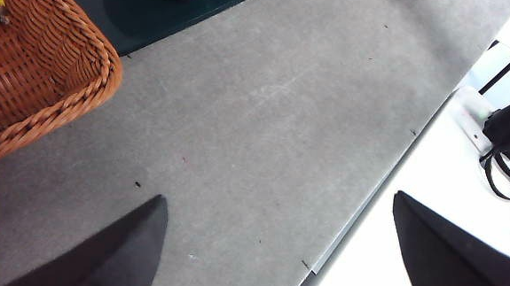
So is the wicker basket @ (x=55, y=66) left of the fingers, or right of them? Confirmed: left.
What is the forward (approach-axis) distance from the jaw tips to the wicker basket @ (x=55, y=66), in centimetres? Something like 20.8cm.
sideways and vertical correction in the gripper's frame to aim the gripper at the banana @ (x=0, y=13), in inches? The sideways and vertical offset from the gripper's axis to the banana @ (x=0, y=13) is 8.2in to the left and 1.3in up.
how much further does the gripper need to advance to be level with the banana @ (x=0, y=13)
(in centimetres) Something like 19.9cm.
